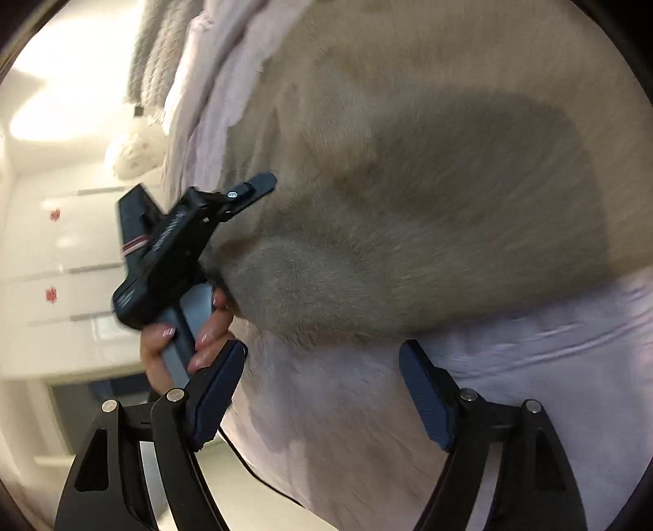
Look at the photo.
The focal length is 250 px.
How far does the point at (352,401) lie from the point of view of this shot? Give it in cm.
approximately 16.2 cm
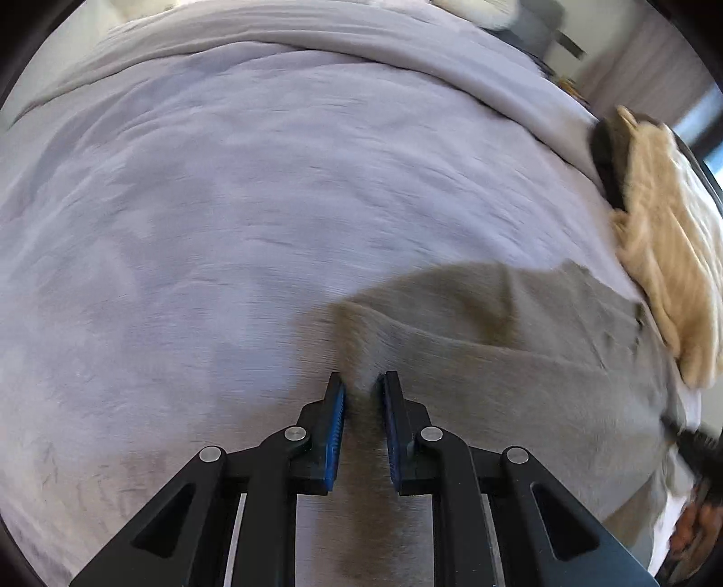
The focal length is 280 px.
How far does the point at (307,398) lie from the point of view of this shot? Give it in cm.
approximately 11.1 cm
